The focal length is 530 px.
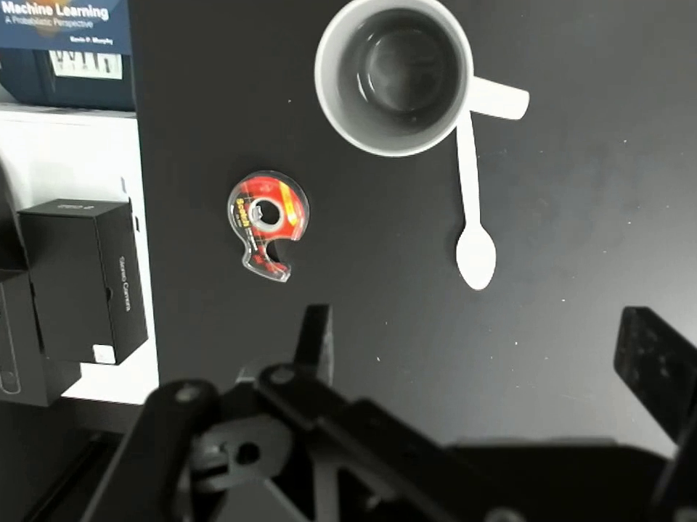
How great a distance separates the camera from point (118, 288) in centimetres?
69.2

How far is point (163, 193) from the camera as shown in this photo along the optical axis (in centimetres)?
46.8

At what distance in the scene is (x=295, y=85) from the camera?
0.42m

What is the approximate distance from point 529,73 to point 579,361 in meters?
0.25

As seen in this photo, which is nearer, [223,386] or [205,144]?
[205,144]

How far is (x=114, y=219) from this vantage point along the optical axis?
673 millimetres

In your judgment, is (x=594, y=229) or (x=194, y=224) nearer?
(x=594, y=229)

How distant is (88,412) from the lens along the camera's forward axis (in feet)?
3.30

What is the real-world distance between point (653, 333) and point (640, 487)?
0.06 m

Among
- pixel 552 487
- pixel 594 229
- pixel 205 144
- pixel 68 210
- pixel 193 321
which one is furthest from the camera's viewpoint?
pixel 68 210

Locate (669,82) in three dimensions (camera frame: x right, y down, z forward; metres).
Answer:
(0.230, -0.129, 0.371)

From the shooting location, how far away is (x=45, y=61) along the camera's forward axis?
72.8 centimetres

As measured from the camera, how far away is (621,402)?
0.47m

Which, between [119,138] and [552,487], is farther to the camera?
[119,138]

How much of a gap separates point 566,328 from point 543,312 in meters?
0.03

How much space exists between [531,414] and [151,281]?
37.4cm

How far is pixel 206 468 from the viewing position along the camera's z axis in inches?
4.21

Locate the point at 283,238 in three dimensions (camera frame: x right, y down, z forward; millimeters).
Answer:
(-54, -19, 447)

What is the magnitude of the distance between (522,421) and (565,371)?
66 mm

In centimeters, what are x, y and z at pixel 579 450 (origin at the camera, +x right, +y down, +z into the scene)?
(4.1, 3.4, 9.3)

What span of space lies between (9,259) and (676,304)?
0.71 metres

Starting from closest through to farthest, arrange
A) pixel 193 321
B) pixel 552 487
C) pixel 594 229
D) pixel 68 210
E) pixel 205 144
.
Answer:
pixel 552 487 < pixel 594 229 < pixel 205 144 < pixel 193 321 < pixel 68 210

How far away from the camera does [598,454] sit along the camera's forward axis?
0.302ft
